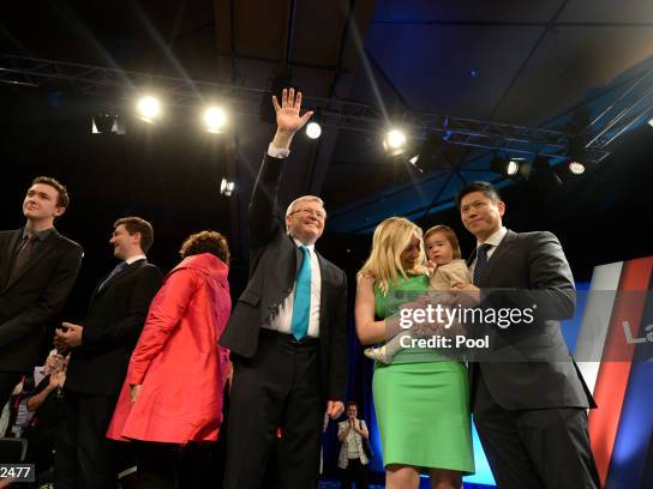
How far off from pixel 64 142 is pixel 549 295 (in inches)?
250

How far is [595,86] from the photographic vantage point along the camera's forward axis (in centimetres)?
494

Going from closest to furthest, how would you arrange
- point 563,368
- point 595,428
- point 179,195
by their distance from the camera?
point 563,368 < point 595,428 < point 179,195

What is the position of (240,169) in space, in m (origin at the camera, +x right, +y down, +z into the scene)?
(-1.18, -1.03, 6.51)

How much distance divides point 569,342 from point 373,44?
14.6 feet

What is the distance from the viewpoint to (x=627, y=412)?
5.36 m

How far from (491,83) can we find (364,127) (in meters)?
1.39

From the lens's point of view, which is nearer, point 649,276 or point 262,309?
point 262,309

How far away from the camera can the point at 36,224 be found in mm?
2430

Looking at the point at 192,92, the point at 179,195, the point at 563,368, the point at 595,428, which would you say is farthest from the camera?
the point at 179,195

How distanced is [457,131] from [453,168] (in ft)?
5.05

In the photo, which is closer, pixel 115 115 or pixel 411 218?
pixel 115 115

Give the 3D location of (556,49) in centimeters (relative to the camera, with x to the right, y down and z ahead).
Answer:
(216, -184, 449)

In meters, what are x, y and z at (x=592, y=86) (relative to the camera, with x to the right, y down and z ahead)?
(2.75, -1.63, 4.94)

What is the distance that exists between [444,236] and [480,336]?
2.74ft

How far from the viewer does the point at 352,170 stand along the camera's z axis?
22.2 ft

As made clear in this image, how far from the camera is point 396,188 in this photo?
7.26 metres

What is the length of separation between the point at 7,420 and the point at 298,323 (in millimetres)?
4375

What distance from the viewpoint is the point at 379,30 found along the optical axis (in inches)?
173

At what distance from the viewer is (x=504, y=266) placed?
1.98 metres

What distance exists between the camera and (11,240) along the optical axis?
7.76ft

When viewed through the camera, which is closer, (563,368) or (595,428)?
(563,368)

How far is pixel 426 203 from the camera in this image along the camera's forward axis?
25.3ft
